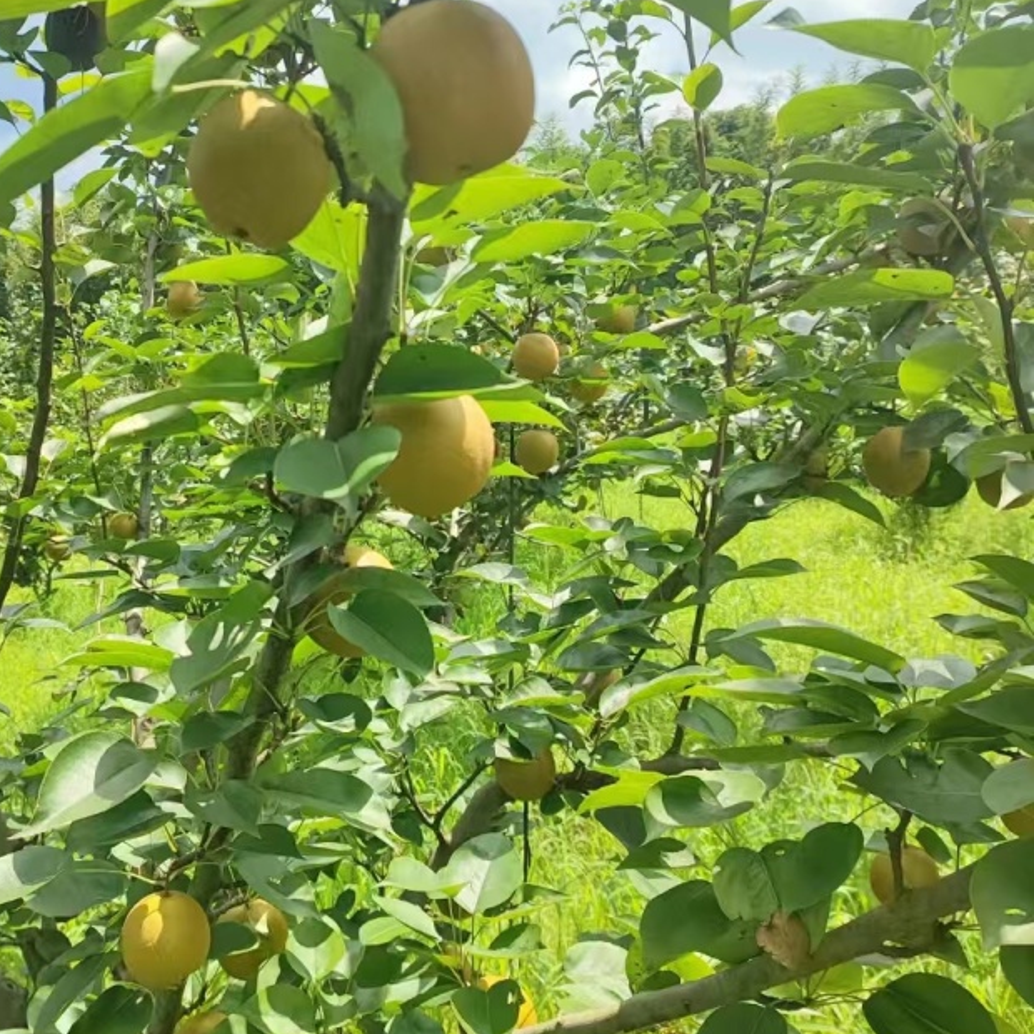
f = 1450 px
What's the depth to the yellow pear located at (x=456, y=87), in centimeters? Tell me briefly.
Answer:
Along the camera's viewing axis, the yellow pear located at (x=456, y=87) is 62.8 centimeters out.
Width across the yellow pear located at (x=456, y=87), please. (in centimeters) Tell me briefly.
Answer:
Edge to edge, the yellow pear located at (x=456, y=87) spans 7.7 centimeters.
